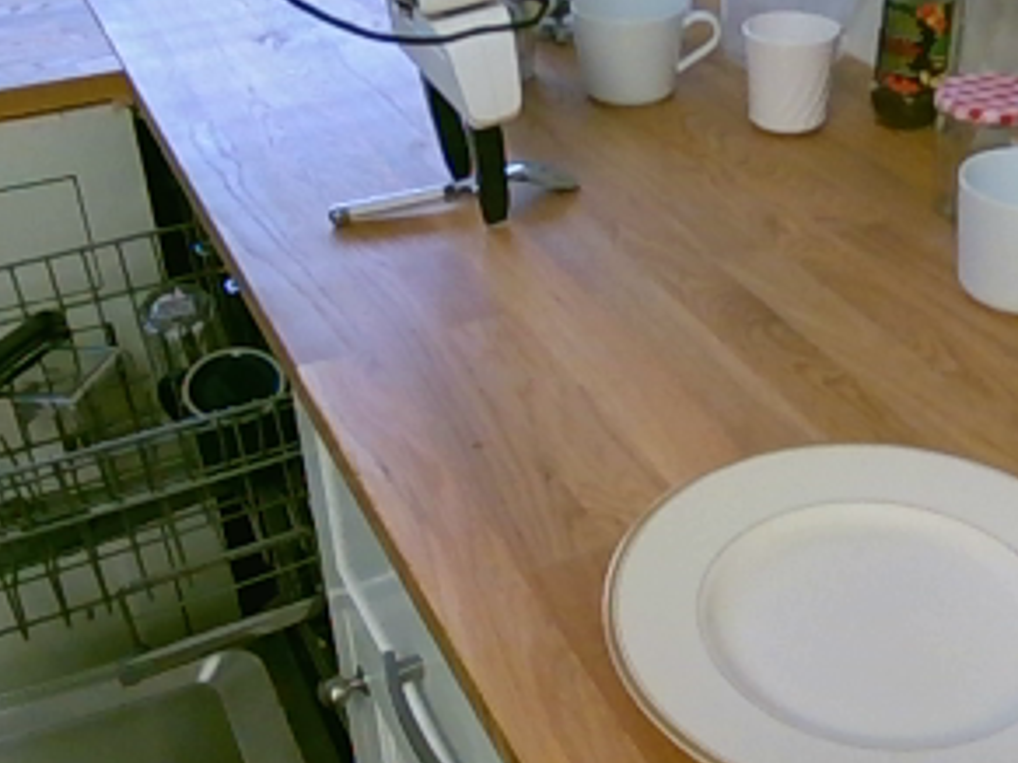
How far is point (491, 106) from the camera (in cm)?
89.3
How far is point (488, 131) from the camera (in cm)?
94.3
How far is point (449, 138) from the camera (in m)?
1.043
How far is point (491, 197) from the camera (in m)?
0.982
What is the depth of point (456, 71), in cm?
87.5
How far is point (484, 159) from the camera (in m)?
0.957
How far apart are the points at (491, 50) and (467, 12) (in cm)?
2.9
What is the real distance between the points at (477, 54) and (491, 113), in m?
0.041
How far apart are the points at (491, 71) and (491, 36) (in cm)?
2.2
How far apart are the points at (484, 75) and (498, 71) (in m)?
0.010
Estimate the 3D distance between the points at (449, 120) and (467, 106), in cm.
15.4
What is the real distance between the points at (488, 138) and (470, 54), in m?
0.085
